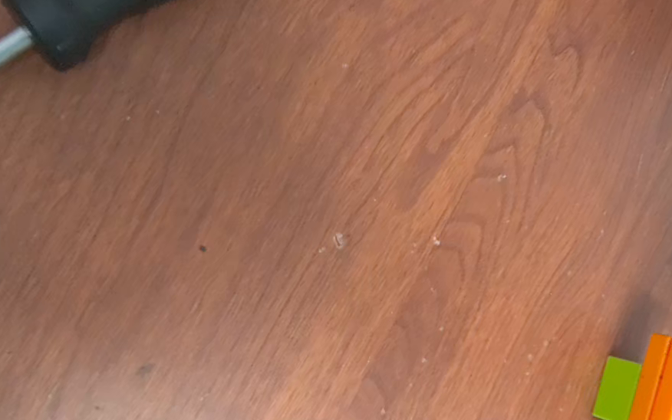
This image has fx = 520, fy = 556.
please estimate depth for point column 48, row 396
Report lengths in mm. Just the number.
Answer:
149
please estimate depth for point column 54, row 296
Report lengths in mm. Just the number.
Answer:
151
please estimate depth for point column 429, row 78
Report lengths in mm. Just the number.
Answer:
212
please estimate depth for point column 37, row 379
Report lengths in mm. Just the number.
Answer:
148
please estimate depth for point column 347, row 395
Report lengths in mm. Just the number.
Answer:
195
